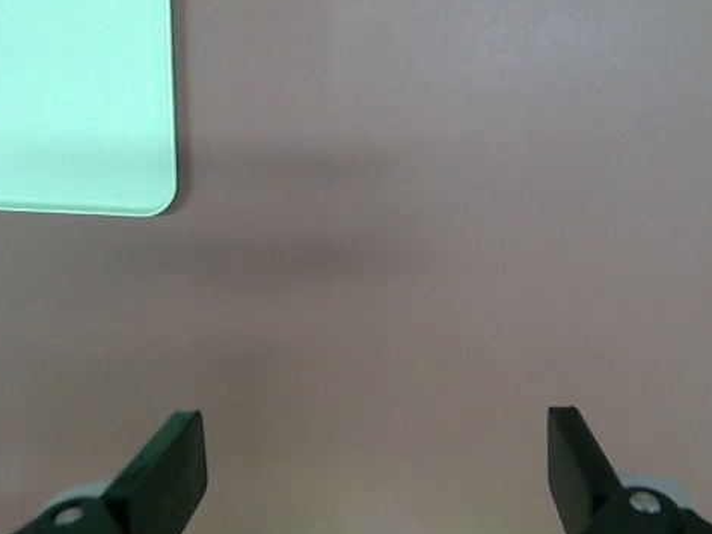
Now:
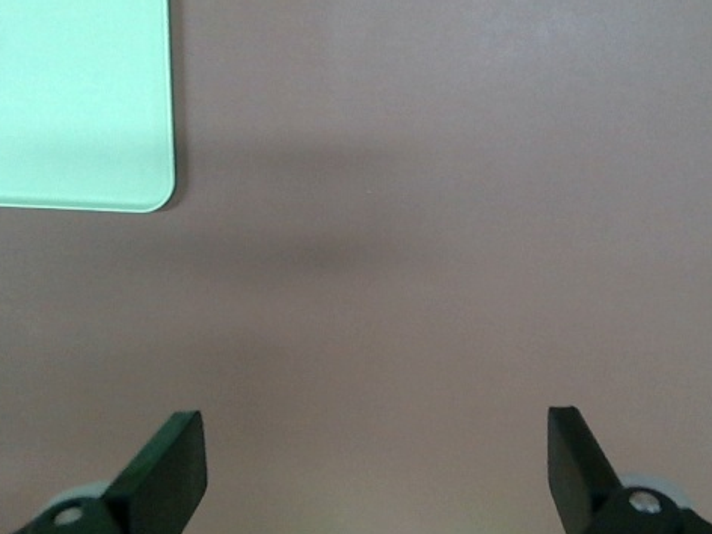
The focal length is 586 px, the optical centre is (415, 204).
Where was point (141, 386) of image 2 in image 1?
[142, 390]
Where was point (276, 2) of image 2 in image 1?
[277, 8]
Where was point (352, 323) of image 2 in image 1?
[352, 326]
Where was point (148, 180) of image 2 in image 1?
[150, 184]
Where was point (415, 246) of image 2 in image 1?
[415, 250]
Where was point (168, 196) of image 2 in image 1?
[169, 201]
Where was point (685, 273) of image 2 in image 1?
[683, 276]
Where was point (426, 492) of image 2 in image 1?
[426, 495]
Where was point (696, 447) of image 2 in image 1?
[694, 448]
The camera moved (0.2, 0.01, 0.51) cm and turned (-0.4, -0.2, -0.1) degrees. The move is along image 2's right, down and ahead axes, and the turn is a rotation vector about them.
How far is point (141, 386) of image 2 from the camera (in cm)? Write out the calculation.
Same point in image 1: (142, 390)
Lens distortion: small
Without the rotation = (142, 390) rotated by (0.4, 0.2, 0.1) degrees = (145, 385)
Parallax in x = 145 - 141 = 4 px, too small to triangulate
Estimated depth: about 63.1 cm
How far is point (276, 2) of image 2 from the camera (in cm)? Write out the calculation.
Same point in image 1: (277, 8)
Lens distortion: small
Without the rotation = (277, 8) rotated by (0.4, 0.2, 0.1) degrees = (279, 3)
Parallax in x = 279 - 276 = 3 px, too small to triangulate
Estimated depth: about 54.1 cm
